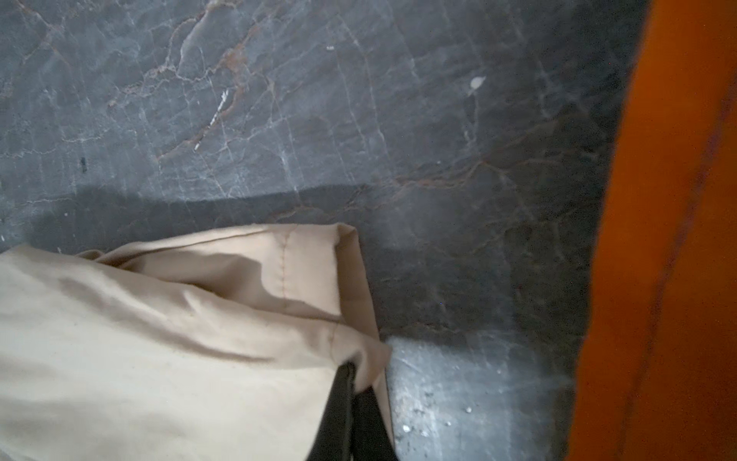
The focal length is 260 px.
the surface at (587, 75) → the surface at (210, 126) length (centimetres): 15
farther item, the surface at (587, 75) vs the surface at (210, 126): surface at (210, 126)
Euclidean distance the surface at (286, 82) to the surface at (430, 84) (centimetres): 6
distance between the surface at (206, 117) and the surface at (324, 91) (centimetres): 6
